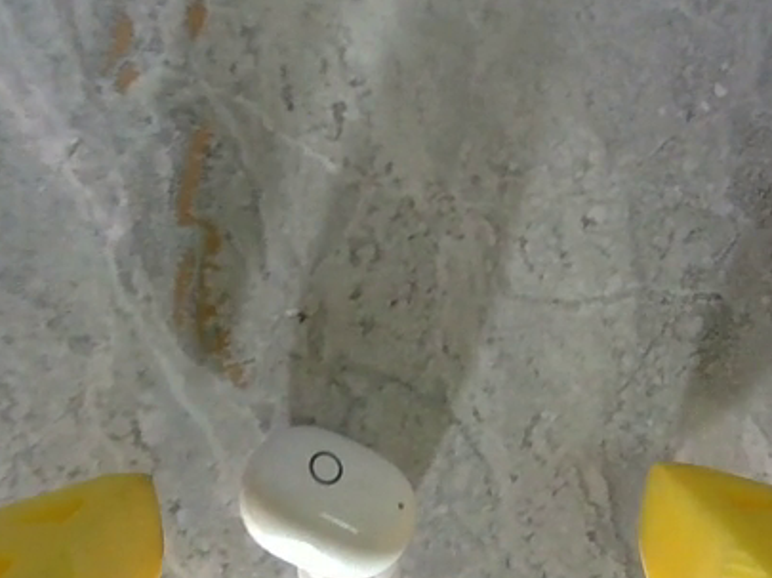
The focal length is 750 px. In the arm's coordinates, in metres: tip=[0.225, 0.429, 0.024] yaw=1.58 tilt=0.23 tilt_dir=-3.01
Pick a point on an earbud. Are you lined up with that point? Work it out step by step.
Earbud: at (325, 506)
Going straight down, the gripper lands at: (401, 504)
Offset right in the image ~ -0.009 m
Offset up in the image ~ 0.003 m
Image right, in the arm's axes = (cos(yaw), sin(yaw)) = (cos(1.58), sin(1.58)) = (-0.009, 1.000)
Image up, in the arm's axes = (-sin(yaw), cos(yaw)) = (-1.000, -0.009)
Move = offset right * image right + offset up * image up = -0.009 * (-0.009, 1.000) + 0.003 * (-1.000, -0.009) = (-0.003, -0.009) m
Target = tip + move = (0.225, 0.429) + (-0.003, -0.009) = (0.222, 0.420) m
Distance to move = sqrt((-0.003)**2 + (-0.009)**2) = 0.009 m
Lined up (within 0.02 m)? 0.009 < 0.02, so yes
